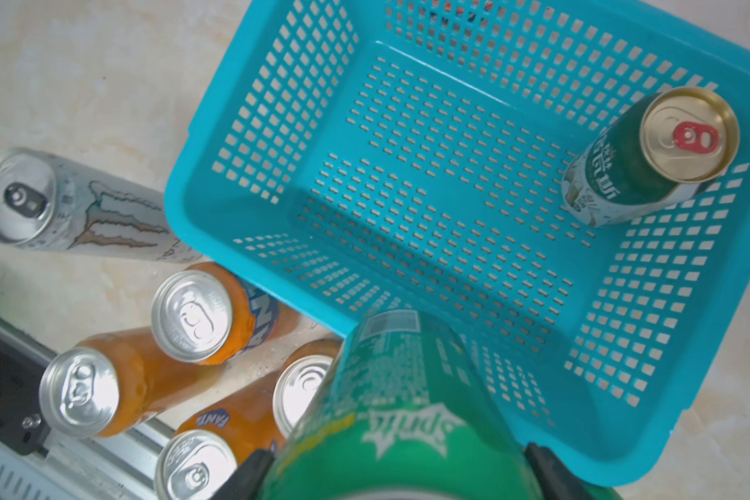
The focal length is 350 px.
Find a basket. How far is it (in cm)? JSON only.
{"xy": [430, 63], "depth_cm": 33.2}
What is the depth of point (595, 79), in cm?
27.0
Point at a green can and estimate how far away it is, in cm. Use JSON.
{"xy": [667, 148], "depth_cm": 20.4}
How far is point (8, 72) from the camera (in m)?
0.372
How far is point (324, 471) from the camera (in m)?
0.061
